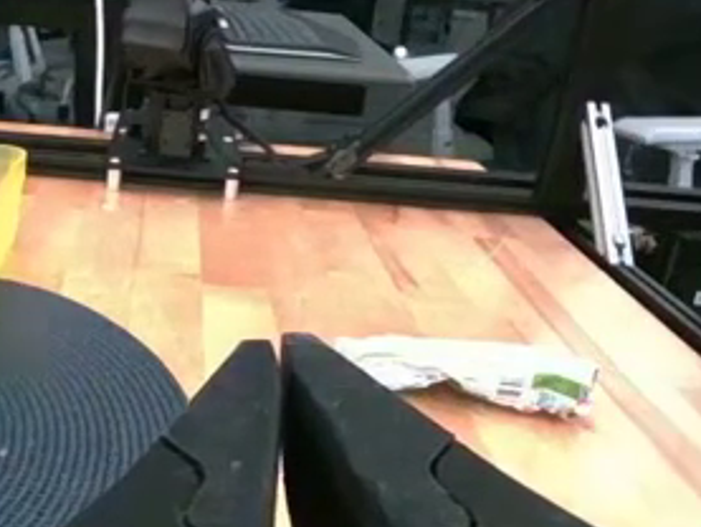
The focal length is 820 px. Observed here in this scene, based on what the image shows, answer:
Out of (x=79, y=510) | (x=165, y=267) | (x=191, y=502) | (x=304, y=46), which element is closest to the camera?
(x=191, y=502)

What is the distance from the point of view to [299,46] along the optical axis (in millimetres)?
1148

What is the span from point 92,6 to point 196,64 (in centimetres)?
35.7

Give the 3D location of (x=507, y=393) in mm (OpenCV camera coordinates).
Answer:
(80, 69, 467)

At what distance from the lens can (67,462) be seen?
0.354 meters

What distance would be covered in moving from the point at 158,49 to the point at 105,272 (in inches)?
9.02

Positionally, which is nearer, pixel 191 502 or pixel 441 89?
pixel 191 502

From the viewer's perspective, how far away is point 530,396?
469 millimetres

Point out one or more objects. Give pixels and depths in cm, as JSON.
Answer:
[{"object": "lone bar", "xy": [471, 373], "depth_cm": 46.6}]

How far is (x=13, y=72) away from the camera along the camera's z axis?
2.370 m

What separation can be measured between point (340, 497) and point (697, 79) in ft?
6.263

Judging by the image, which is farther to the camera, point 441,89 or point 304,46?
point 304,46

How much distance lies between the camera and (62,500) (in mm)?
331

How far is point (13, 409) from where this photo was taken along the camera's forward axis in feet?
1.251

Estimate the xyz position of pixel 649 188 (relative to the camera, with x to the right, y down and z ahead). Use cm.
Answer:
(28.5, -7.5, 87.8)

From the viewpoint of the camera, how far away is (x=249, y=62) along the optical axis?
3.456 ft

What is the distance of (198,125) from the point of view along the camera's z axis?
2.458 ft

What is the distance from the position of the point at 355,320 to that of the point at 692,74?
4.899ft
